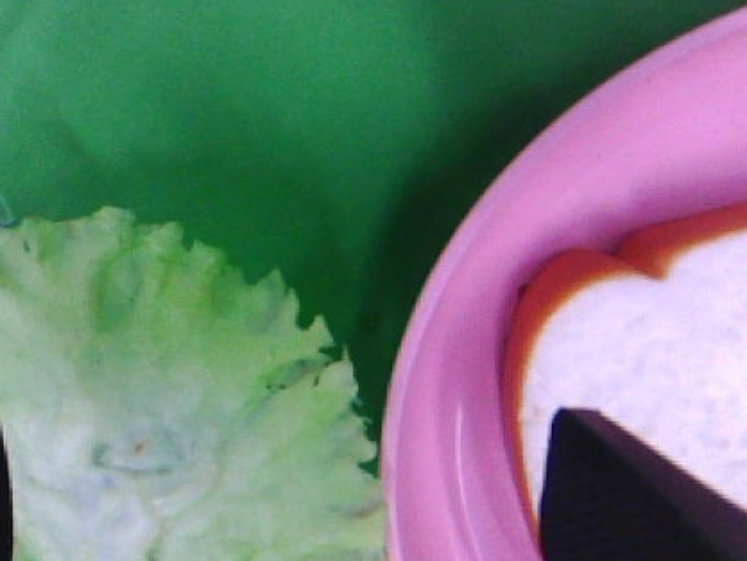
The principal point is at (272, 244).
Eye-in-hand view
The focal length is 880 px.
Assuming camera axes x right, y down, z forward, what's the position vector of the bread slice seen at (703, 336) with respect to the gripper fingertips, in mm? [85, -14, 54]
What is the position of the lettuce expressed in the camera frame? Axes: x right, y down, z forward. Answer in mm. [-14, 52, 170]
